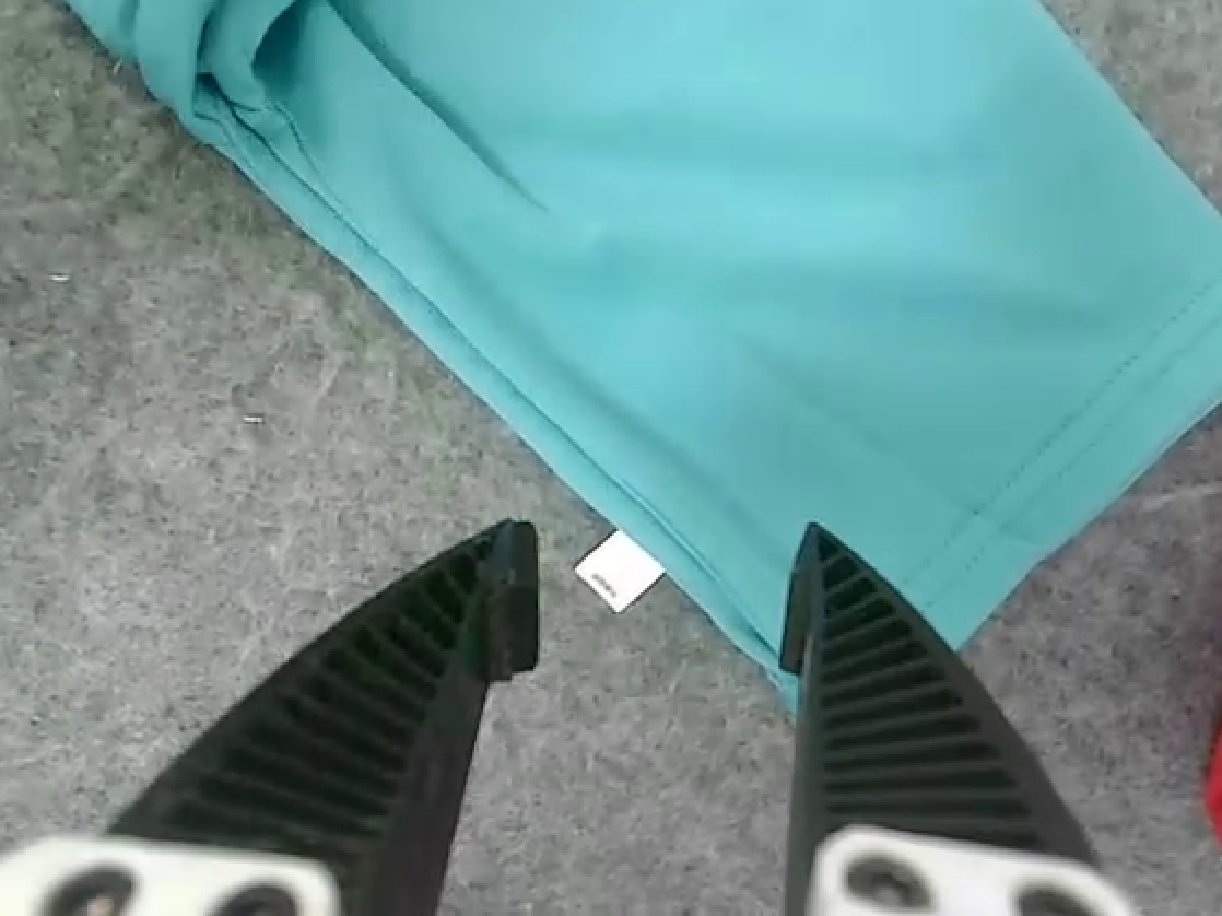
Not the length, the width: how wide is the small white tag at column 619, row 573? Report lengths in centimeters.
about 1.4cm
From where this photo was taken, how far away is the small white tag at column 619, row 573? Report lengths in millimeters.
about 220mm
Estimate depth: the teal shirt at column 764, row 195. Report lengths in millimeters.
about 211mm
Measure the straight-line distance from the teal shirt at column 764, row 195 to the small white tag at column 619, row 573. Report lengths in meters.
about 0.089m
